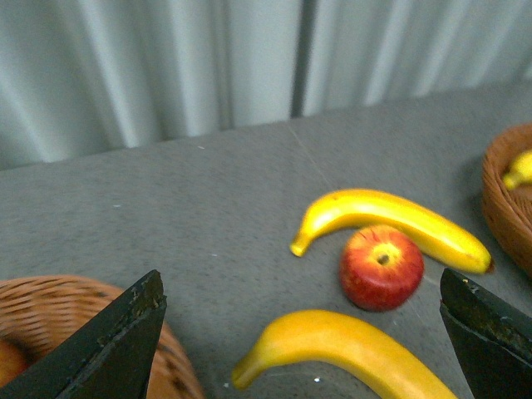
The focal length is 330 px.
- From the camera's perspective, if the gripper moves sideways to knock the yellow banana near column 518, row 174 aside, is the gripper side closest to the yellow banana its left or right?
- right
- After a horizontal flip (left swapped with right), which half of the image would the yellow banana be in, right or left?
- left
